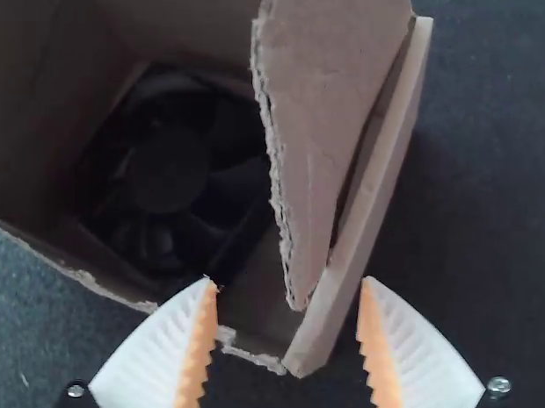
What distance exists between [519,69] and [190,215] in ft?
0.645

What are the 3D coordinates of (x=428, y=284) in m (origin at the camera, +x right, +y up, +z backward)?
(0.070, -0.036, -0.205)

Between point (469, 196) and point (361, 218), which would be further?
point (469, 196)

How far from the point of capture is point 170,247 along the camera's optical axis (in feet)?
0.746

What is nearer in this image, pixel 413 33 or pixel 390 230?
pixel 413 33

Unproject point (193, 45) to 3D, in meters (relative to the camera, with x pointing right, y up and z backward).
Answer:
(-0.041, 0.082, -0.235)

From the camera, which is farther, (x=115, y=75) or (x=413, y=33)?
(x=115, y=75)

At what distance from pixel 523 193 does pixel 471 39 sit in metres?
0.096

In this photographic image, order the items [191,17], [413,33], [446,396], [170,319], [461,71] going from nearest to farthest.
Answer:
[446,396]
[170,319]
[413,33]
[191,17]
[461,71]

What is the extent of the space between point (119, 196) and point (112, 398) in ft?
0.523

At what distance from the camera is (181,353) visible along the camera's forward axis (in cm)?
11.2

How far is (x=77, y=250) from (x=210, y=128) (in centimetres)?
9.6

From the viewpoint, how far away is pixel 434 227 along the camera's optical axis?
0.213 meters

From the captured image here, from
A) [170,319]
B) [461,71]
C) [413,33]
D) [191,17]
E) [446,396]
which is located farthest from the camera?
[461,71]

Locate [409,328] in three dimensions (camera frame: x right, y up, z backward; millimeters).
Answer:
(36, -33, -120)

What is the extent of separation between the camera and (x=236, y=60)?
0.236 meters

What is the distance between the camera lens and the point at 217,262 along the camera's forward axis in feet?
0.722

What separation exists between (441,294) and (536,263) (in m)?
0.051

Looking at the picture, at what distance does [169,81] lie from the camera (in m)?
0.259

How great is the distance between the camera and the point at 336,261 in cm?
13.2

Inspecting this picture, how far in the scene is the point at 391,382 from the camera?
0.102m

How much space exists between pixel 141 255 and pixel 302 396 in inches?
4.04

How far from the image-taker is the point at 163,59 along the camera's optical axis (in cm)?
26.0
